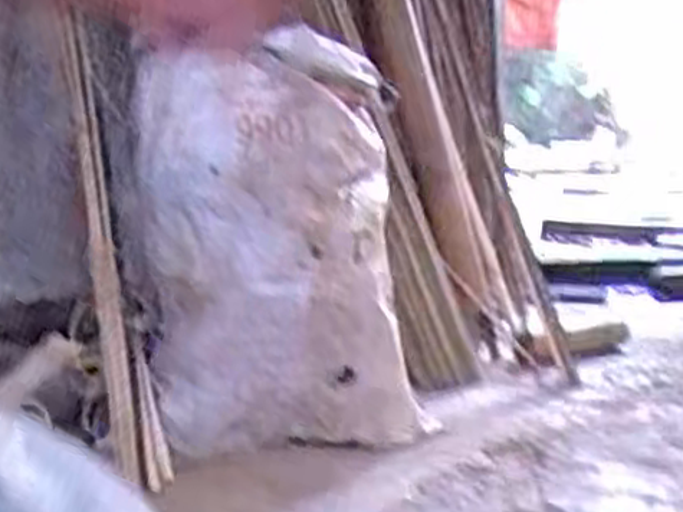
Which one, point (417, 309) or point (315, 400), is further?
point (417, 309)

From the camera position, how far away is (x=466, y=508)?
4.770ft

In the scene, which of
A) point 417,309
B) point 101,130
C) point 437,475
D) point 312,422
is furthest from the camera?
point 417,309

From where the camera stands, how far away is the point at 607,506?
1.454m

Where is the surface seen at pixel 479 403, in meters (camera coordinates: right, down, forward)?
(0.284, 0.303, 2.099)

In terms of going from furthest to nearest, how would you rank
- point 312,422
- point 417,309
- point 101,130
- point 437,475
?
point 417,309 > point 101,130 > point 312,422 > point 437,475

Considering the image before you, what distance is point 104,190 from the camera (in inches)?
78.11

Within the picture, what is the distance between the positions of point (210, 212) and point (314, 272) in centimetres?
23.2

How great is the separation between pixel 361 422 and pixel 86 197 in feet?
2.334

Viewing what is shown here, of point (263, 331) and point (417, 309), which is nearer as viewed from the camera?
point (263, 331)

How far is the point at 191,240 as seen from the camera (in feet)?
5.904

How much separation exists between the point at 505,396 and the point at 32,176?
3.577ft

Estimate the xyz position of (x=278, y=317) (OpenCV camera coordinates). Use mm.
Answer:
(-105, 102, 1709)

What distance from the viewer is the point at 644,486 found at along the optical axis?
149.0 centimetres

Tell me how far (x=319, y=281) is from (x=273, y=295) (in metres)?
0.088

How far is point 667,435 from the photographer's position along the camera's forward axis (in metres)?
1.731

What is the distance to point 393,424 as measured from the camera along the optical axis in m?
1.830

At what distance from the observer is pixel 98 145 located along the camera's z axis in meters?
1.974

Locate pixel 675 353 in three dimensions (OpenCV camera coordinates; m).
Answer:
(0.763, 0.222, 2.325)

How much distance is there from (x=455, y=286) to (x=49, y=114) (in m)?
1.299

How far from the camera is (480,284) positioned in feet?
9.721

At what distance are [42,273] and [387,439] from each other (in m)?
0.815
